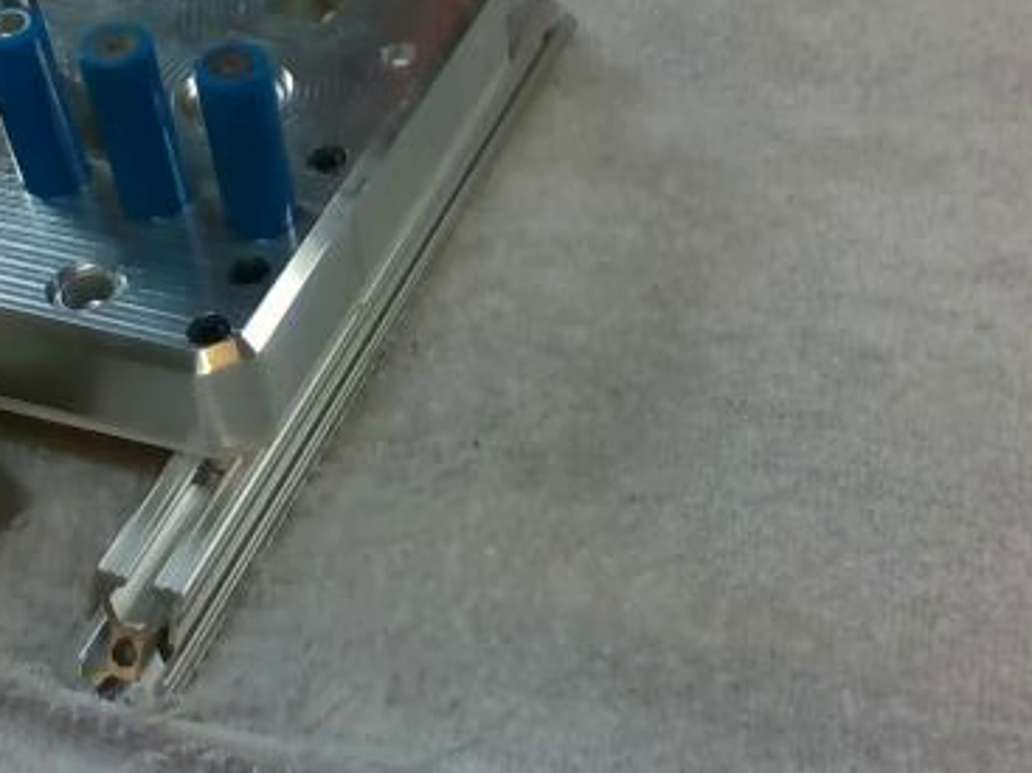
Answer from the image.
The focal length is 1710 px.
In the real world, how wide is the blue cylinder seen at 122,80 in cm? Answer in a sentence.

I'd put it at 1.7 cm.

How much length does the blue cylinder seen at 122,80 have in cm? Answer in a sentence.

I'd say 4.9 cm.

what is distance of the blue cylinder seen at 122,80 to the camera
Give it in cm. Answer in a sentence.

The blue cylinder seen at 122,80 sits about 40.8 cm away.

